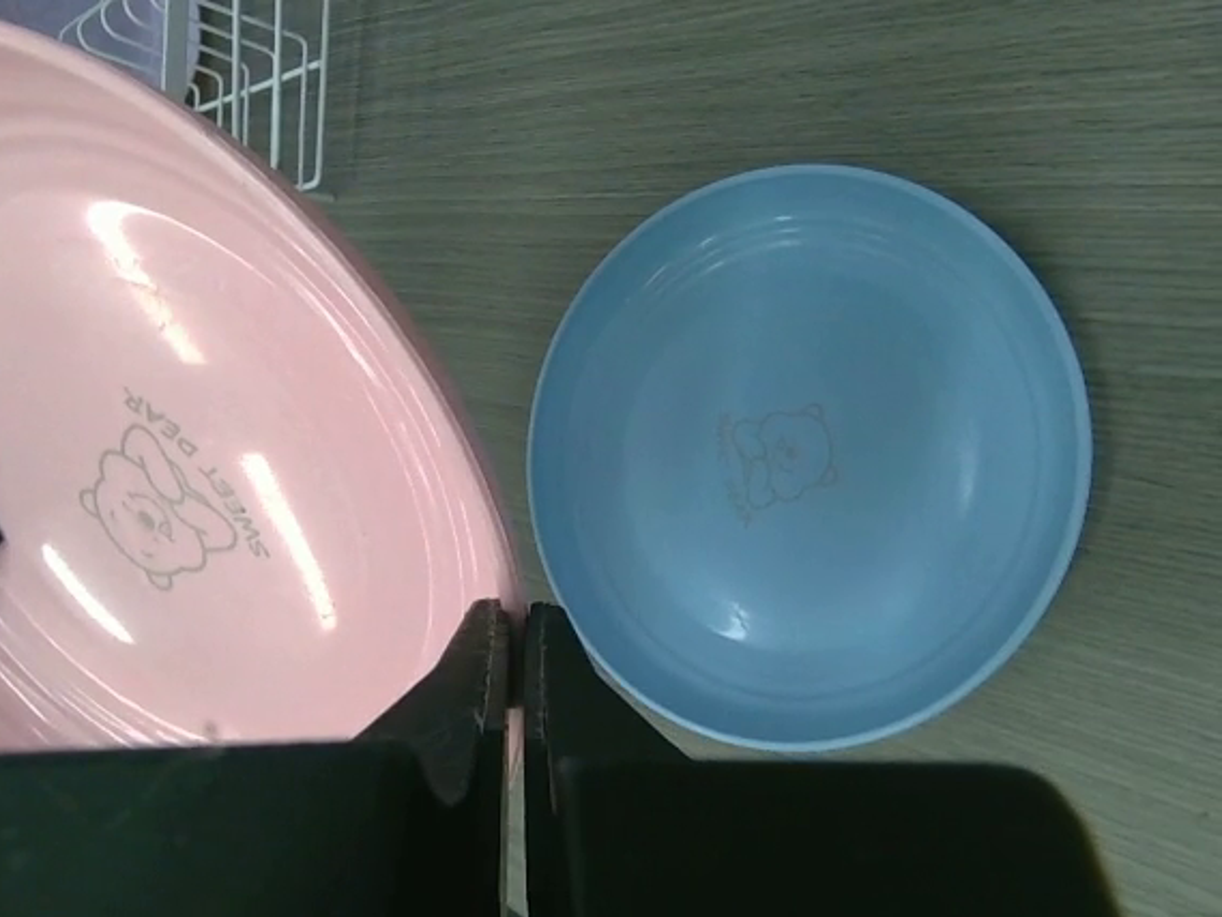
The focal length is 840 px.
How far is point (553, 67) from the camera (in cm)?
37.0
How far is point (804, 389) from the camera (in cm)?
29.6
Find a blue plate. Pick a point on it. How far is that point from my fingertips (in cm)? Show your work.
Where the fingertips would meet: pixel (522, 616), depth ≈ 14.9 cm
Blue plate: pixel (815, 441), depth ≈ 29.4 cm
Forward = object depth − fingertip depth = 29.4 − 14.9 = 14.5 cm
Right of the fingertips ≈ 10.0 cm
Down from the fingertips ≈ -4.4 cm
Straight-line distance = √(forward² + right² + down²) = √(14.5² + 10.0² + (-4.4)²) = 18.2 cm
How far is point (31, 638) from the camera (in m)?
0.221
